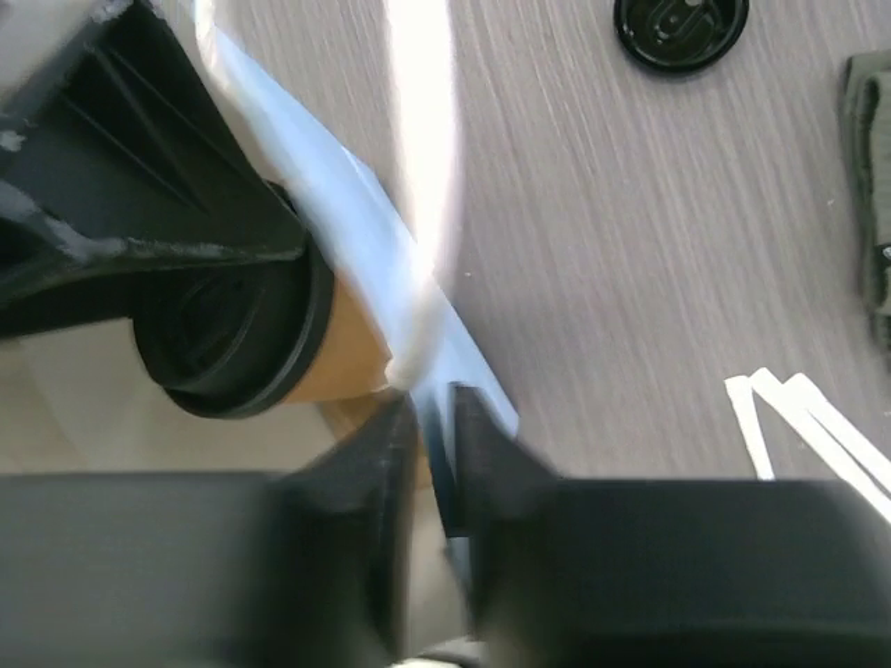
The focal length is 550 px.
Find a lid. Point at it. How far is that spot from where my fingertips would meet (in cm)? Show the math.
Where the fingertips would meet: at (437, 399), depth ≈ 14.9 cm
Lid: at (673, 35), depth ≈ 38.6 cm
Forward = object depth - fingertip depth = 38.6 - 14.9 = 23.7 cm
Right of the fingertips ≈ 16.4 cm
Down from the fingertips ≈ -23.1 cm
Total distance = √(forward² + right² + down²) = √(23.7² + 16.4² + (-23.1)²) = 36.9 cm
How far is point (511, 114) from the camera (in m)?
0.400
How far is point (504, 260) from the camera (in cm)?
39.9
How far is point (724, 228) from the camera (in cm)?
39.0
